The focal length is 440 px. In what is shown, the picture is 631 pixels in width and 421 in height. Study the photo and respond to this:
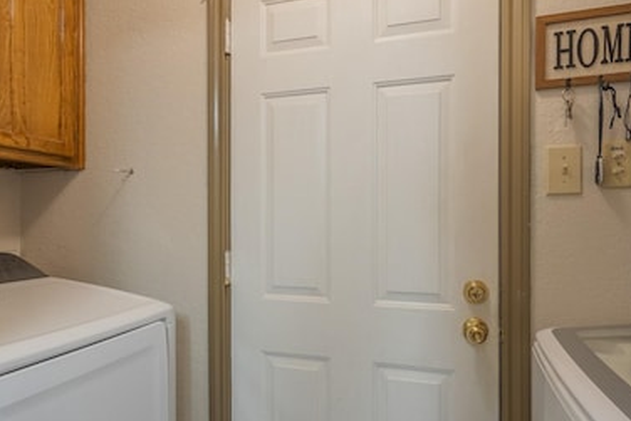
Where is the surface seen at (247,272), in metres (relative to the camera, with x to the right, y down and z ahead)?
(-0.22, 0.21, 1.43)

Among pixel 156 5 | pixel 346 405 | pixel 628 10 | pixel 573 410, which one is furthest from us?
pixel 156 5

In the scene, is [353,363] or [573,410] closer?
[573,410]

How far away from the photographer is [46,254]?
168 centimetres

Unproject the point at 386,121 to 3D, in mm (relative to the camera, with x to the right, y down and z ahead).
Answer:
(210, -260, 1284)

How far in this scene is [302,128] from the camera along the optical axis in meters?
1.37

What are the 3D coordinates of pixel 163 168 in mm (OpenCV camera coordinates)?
(-530, -145, 1533)

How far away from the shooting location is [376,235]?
1.29 meters

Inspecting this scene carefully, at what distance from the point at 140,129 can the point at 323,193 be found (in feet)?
2.37

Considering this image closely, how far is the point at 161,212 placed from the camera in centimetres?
154

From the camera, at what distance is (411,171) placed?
1.26 meters

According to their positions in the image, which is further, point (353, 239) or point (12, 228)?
point (12, 228)

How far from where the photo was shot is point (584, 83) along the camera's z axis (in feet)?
3.63

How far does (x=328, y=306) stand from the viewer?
1.34 m

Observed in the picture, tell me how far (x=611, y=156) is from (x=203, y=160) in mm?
1185

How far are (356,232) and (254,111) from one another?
517 mm

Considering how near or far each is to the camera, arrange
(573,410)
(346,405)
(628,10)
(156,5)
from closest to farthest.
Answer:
1. (573,410)
2. (628,10)
3. (346,405)
4. (156,5)

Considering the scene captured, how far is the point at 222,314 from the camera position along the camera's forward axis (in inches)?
56.5

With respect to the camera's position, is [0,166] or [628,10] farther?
[0,166]

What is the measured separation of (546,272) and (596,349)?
0.29 m

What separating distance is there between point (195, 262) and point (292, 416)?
1.95 feet

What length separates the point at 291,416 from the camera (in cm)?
136

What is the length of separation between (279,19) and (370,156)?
538 mm
